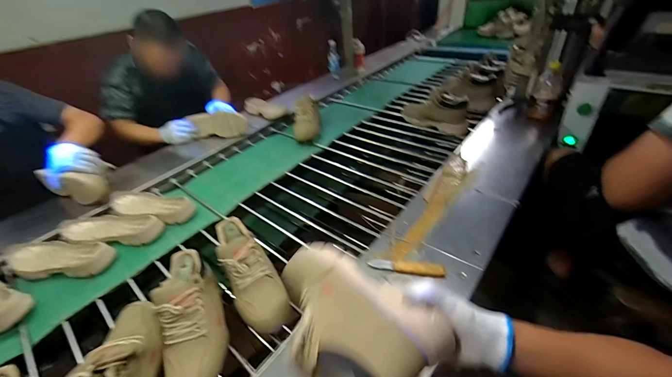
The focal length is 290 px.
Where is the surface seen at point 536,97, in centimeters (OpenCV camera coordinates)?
(79.3, -36.2, 115.5)

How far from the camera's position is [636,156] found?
0.555m

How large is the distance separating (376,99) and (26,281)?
1490 mm

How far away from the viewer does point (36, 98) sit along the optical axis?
42.91 inches

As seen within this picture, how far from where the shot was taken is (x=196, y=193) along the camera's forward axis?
101.2 centimetres

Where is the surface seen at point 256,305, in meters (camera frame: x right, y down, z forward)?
(-0.160, 0.234, 0.585)

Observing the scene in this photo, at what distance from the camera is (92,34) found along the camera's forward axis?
1218mm

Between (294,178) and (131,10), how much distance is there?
1.095m

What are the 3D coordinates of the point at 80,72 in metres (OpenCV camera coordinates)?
(-1.065, -0.482, 1.216)

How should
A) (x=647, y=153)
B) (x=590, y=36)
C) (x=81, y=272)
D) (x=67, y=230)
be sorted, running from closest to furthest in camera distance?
(x=647, y=153) → (x=81, y=272) → (x=67, y=230) → (x=590, y=36)

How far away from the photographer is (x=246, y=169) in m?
1.050

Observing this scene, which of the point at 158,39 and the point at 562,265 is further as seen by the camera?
the point at 158,39

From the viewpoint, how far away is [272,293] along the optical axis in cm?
60.1

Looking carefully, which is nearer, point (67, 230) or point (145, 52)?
point (67, 230)

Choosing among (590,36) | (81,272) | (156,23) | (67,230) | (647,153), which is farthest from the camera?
(156,23)

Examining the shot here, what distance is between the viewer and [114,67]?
1293 millimetres

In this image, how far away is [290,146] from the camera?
1.196m

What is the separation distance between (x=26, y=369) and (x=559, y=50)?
1.710 metres

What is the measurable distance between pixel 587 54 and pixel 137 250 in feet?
5.144

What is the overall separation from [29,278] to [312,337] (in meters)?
0.853

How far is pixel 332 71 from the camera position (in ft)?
5.871

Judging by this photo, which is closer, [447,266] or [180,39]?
[447,266]

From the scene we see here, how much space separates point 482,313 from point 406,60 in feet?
6.876
